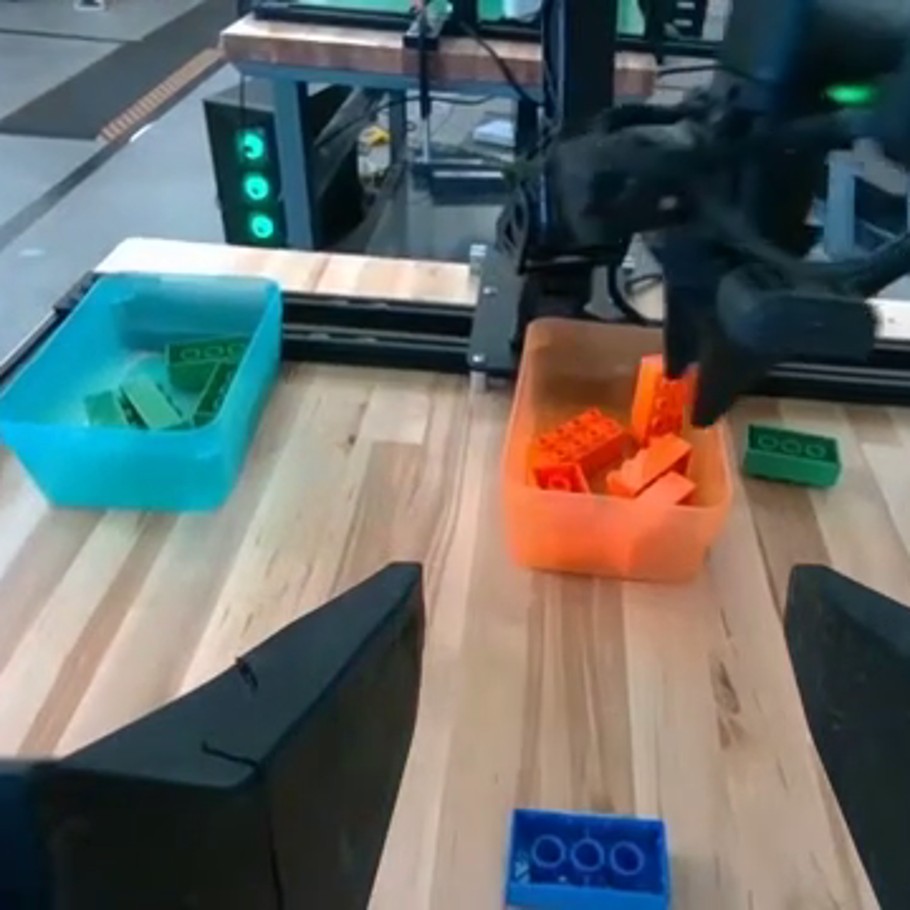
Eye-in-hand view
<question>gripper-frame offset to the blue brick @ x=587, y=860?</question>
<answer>In the end effector's frame, the offset from the fingertips to the blue brick @ x=587, y=860 is 0.6 cm right, 21.0 cm down and 16.0 cm forward.</answer>
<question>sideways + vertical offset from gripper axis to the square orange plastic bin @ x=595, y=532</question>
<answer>The gripper should go 1.6 cm right and 13.5 cm down.</answer>
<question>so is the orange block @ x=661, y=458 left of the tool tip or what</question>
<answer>Nope</answer>
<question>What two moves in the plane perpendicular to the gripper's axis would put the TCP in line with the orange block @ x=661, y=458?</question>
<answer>The in-plane displacement from the gripper axis to the orange block @ x=661, y=458 amounts to 6.1 cm right and 12.0 cm down.</answer>
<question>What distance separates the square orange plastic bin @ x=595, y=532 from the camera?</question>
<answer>Estimated at 45.2 cm.</answer>
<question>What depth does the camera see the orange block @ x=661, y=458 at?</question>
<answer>It's 51.9 cm away.</answer>
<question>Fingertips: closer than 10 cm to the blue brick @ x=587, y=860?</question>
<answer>Nope</answer>
